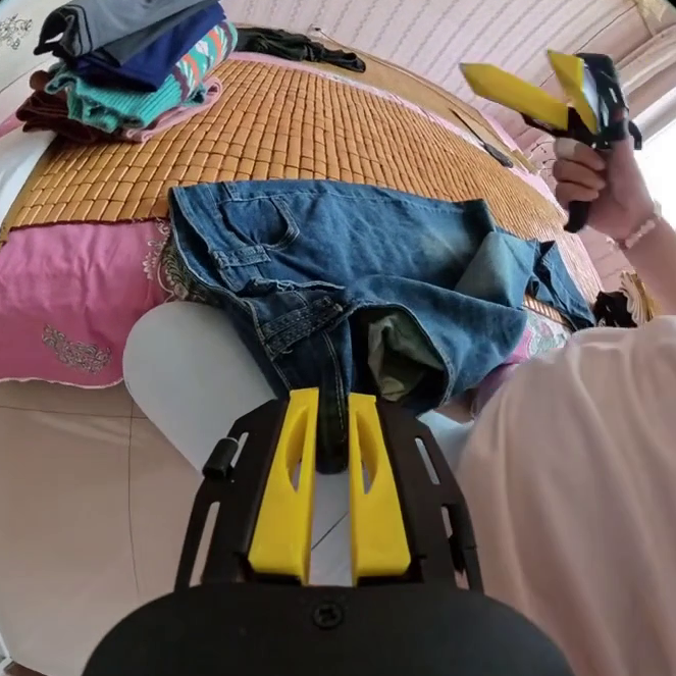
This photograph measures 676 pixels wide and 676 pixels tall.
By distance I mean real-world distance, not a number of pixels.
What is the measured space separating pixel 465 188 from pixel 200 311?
32.75 inches

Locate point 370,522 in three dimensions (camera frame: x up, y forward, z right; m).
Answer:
(-0.047, 0.063, 0.009)

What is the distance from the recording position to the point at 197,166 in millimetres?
403

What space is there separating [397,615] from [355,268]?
409 millimetres

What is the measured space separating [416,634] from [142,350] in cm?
35.3

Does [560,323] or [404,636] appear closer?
[404,636]

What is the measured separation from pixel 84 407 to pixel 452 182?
1261mm

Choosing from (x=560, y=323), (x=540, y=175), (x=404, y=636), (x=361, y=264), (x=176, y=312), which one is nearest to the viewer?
(x=404, y=636)

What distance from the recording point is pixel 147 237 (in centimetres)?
33.0

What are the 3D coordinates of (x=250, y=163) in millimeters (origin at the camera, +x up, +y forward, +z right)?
(309, 448, -150)

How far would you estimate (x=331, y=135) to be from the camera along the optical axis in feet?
1.974

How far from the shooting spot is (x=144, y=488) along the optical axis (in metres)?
0.620

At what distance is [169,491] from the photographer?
64.6 centimetres

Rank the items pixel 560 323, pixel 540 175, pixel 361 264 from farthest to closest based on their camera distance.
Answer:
pixel 540 175 > pixel 560 323 > pixel 361 264

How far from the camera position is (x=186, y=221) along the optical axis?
34.0 cm

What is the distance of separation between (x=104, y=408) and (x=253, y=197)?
28.96 inches

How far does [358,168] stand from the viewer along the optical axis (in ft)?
1.851

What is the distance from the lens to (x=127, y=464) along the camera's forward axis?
2.067 ft

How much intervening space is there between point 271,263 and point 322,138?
0.419 m

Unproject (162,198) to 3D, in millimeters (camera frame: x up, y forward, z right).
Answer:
(214, 354, -251)

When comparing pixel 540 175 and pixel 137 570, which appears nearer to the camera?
pixel 137 570

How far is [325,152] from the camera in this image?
0.549 meters

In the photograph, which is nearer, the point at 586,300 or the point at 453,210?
the point at 453,210
